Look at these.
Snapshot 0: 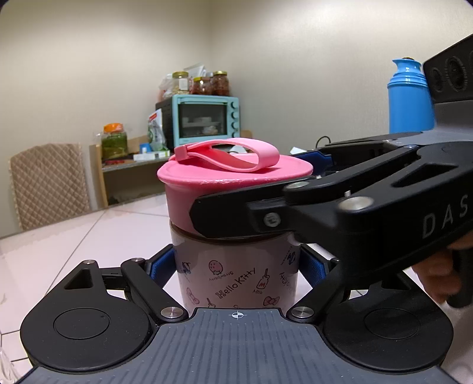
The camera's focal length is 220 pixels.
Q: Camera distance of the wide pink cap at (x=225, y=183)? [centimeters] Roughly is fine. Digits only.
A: 9
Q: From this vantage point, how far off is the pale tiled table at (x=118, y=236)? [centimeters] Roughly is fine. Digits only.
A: 34
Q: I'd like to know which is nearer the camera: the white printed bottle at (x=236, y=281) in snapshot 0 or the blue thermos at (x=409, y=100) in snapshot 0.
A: white printed bottle
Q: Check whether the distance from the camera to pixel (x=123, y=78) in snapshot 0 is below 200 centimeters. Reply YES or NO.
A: YES
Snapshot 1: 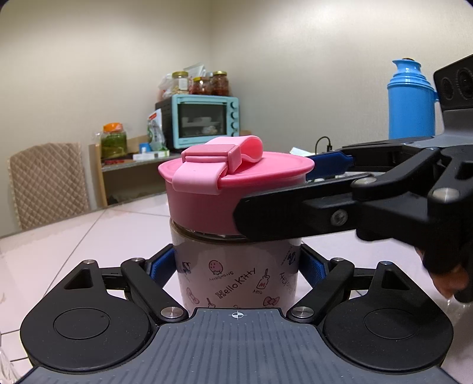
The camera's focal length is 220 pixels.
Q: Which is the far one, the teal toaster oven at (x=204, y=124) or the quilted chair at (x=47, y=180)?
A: teal toaster oven
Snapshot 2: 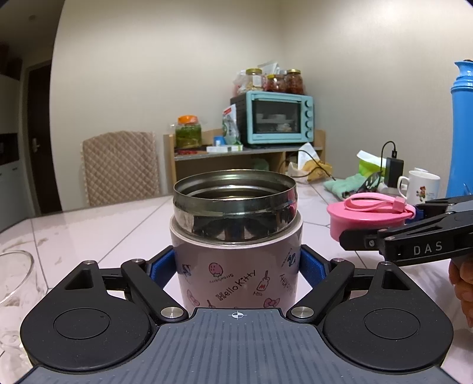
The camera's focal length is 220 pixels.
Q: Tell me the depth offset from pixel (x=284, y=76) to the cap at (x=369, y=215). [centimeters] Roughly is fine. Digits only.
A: -100
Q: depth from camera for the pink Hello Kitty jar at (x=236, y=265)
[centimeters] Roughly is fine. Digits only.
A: 10
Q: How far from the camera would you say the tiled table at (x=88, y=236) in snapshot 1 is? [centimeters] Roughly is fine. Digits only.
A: 33
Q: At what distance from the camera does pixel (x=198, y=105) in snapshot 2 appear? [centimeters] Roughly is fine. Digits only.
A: 122
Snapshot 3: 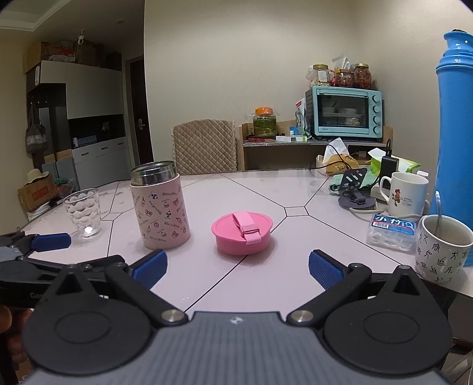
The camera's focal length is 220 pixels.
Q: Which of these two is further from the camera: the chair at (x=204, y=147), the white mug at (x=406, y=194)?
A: chair
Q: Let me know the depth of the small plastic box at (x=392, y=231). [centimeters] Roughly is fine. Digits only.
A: 26
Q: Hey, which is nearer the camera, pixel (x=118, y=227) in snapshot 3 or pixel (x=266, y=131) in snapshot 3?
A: pixel (x=118, y=227) in snapshot 3
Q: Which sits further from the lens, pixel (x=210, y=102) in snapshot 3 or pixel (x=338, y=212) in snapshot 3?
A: pixel (x=210, y=102) in snapshot 3
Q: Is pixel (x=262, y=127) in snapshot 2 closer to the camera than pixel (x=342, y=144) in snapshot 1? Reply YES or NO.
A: NO
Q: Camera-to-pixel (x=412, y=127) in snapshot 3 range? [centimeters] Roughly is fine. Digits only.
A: 77
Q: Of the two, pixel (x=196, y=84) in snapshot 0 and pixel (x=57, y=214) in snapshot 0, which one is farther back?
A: pixel (x=196, y=84) in snapshot 0
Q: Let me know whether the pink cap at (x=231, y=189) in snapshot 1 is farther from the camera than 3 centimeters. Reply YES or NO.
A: YES
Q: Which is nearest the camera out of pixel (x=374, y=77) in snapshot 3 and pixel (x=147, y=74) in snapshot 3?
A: pixel (x=374, y=77) in snapshot 3
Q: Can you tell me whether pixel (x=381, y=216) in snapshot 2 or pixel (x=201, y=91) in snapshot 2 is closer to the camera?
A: pixel (x=381, y=216) in snapshot 2
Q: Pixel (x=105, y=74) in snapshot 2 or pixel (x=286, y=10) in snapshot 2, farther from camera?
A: pixel (x=286, y=10) in snapshot 2
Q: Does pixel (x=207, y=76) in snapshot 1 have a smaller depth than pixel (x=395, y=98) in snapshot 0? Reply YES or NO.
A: NO
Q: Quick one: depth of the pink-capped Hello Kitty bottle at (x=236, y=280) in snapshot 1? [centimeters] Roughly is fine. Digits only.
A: 10
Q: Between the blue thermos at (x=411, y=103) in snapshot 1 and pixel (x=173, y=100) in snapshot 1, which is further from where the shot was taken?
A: pixel (x=173, y=100) in snapshot 1
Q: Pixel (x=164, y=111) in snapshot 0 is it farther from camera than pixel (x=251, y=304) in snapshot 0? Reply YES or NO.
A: YES
